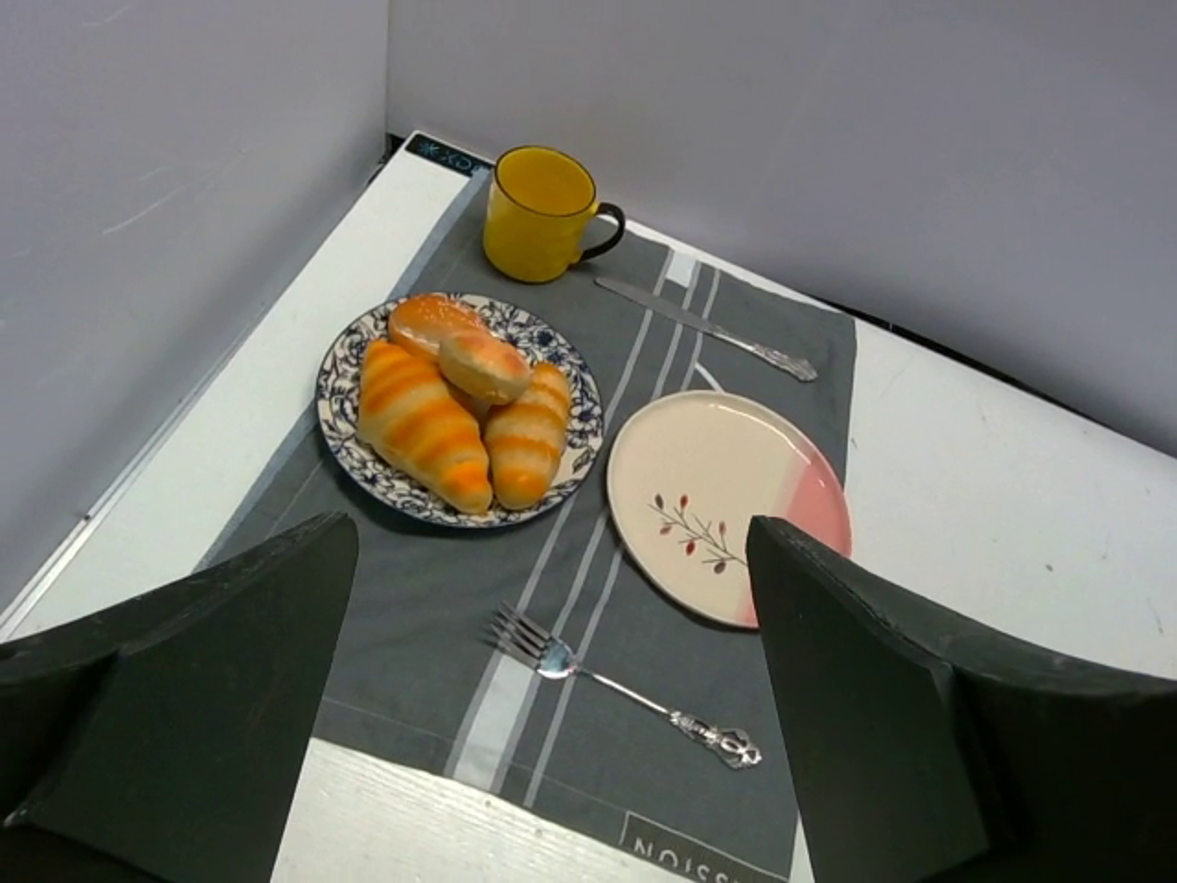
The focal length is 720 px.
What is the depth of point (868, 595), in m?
0.099
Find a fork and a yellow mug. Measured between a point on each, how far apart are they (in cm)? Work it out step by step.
Fork: pixel (615, 685), depth ≈ 47.8 cm
Yellow mug: pixel (539, 212), depth ≈ 58.8 cm
Offset across the image ≈ 35.3 cm
Depth offset = 58.8 − 47.8 = 11.0 cm
Distance = √(offset across the image² + depth offset²) = √(35.3² + 11.0²) = 37.0 cm
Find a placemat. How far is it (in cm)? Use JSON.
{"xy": [423, 606], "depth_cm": 47.1}
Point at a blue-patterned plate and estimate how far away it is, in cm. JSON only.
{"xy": [346, 444], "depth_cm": 50.4}
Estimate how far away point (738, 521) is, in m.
0.570
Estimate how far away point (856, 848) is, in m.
0.094
